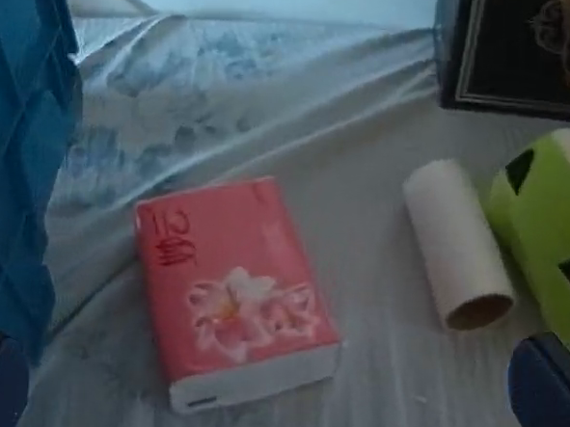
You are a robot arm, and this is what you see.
Prompt: How long is it, the pink tissue pack at (241, 321)?
[A] 25.9 centimetres [B] 54.2 centimetres [C] 113.4 centimetres [D] 12.4 centimetres
Response: [D]

Prompt: I'd like to know the width of the pink tissue pack at (241, 321).
[A] 5.8 centimetres [B] 8.7 centimetres [C] 3.9 centimetres
Response: [B]

Prompt: I want to know how far the pink tissue pack at (241, 321) is from the camera.
[A] 29.1 centimetres [B] 130.0 centimetres [C] 13.8 centimetres [D] 61.5 centimetres
Response: [A]

